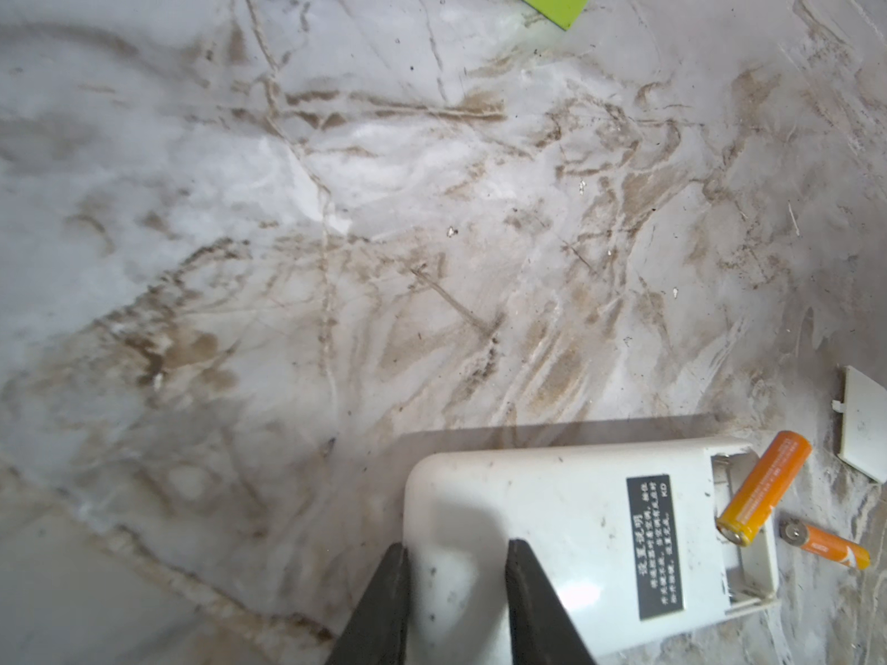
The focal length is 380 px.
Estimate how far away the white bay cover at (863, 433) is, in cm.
18.1
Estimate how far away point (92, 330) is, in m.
0.090
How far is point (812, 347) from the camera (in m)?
0.194
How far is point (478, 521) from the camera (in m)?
0.097
